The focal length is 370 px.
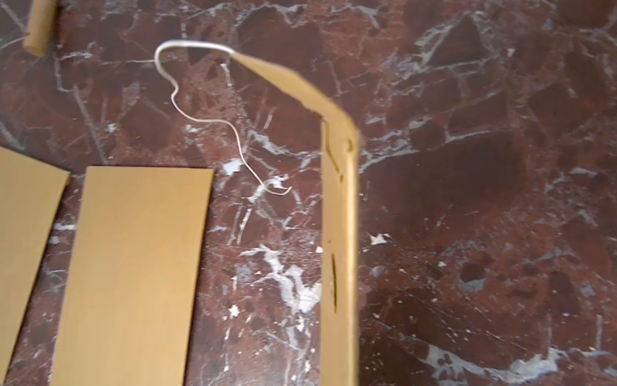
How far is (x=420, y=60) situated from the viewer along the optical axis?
0.302 meters

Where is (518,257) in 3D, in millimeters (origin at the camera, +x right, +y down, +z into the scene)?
(147, 42, 242)

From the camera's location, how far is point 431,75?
0.296 meters

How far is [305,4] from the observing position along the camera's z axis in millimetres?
363

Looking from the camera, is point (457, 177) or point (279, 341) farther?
point (279, 341)

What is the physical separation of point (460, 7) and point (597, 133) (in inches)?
5.48

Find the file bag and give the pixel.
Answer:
(340, 257)

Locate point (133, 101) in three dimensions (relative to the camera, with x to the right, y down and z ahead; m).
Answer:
(-0.190, -0.093, 0.439)

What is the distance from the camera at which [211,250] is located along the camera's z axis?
355 millimetres

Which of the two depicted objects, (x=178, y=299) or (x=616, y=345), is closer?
(x=616, y=345)

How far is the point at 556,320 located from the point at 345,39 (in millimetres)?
268

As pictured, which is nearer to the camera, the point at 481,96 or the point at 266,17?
the point at 481,96

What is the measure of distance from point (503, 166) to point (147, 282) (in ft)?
1.096

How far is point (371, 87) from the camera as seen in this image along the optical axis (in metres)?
0.317

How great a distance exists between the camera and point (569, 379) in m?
0.215

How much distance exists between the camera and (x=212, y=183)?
0.369 metres

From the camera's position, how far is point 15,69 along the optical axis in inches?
21.62

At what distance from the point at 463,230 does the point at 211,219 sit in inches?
8.95
